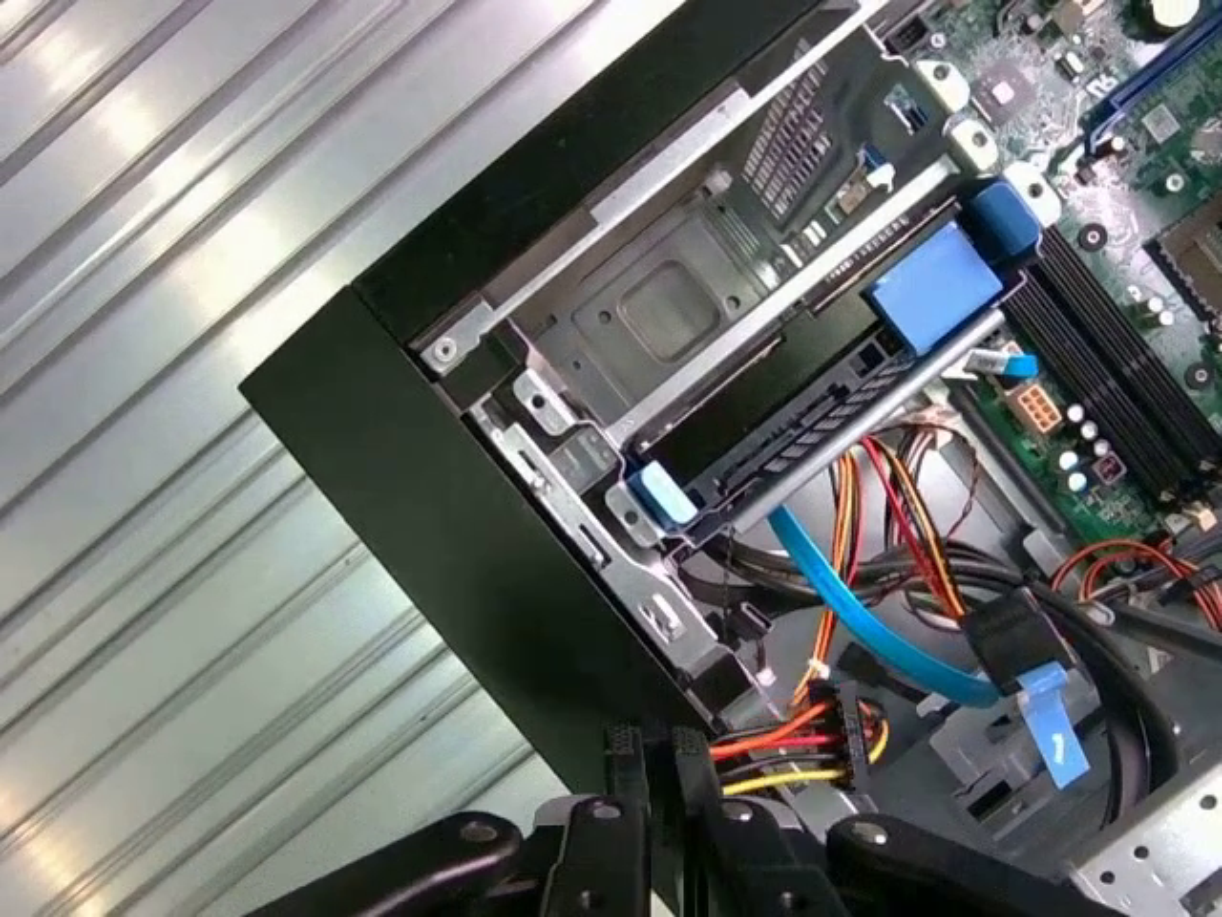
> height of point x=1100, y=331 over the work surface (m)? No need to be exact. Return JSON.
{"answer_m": 0.02}
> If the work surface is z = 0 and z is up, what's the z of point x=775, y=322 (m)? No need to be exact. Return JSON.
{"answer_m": 0.15}
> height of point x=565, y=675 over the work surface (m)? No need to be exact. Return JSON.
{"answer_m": 0.17}
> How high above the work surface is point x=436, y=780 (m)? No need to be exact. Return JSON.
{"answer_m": 0.00}
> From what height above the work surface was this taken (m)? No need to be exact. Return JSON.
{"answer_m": 0.34}
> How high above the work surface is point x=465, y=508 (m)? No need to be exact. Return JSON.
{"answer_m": 0.17}
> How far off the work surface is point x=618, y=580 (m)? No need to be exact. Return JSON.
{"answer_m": 0.17}
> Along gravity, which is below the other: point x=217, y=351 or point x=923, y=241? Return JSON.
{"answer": "point x=217, y=351"}
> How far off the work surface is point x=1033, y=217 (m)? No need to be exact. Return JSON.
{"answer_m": 0.16}
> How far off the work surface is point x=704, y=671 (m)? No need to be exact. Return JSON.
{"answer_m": 0.17}
